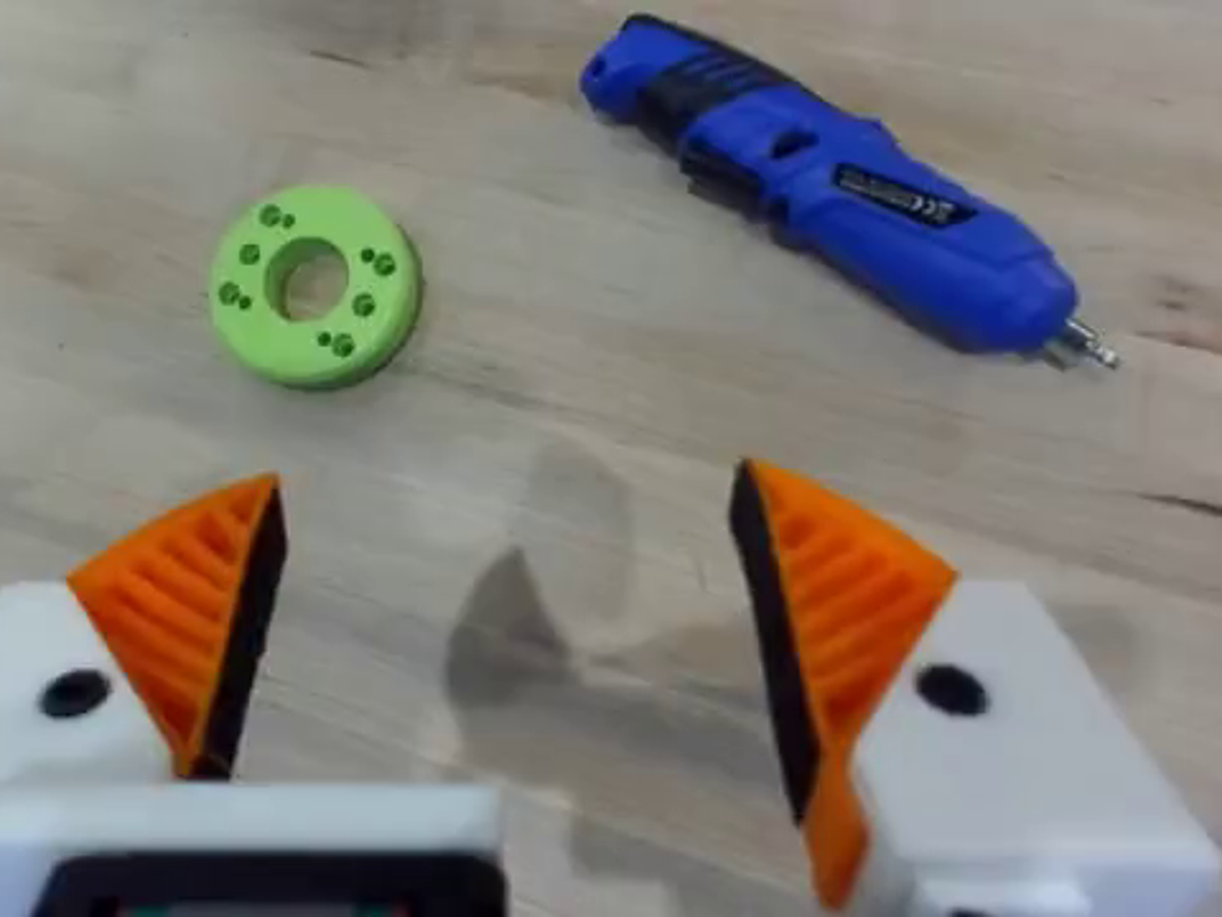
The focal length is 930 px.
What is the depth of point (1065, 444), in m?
0.361
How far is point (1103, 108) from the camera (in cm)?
38.3
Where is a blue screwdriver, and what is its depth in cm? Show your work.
Pixel: (805, 164)
Edge pixels: (607, 47), (1118, 359)
Span in the image = sqrt((1118 - 607)^2 + (359 - 47)^2) = 599 px
Actual span: about 23.4 cm
Distance from the camera = focal length * actual span / span in the image = 930 * 23.4 / 599 = 36.3 cm
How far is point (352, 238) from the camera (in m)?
0.400
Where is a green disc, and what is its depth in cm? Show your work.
Pixel: (324, 352)
Edge pixels: (212, 286), (418, 286)
Span in the image = 418 - 212 = 206 px
Actual span: about 9.1 cm
Distance from the camera = focal length * actual span / span in the image = 930 * 9.1 / 206 = 41.1 cm
